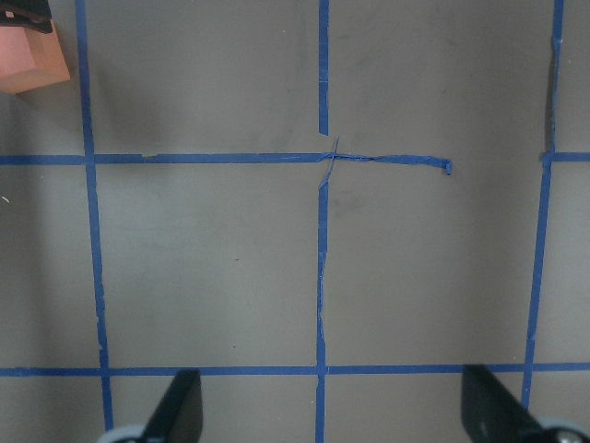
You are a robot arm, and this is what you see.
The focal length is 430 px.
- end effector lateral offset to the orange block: Left 24.6 centimetres
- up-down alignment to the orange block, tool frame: Up 18.1 centimetres
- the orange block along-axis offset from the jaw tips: 23.0 centimetres
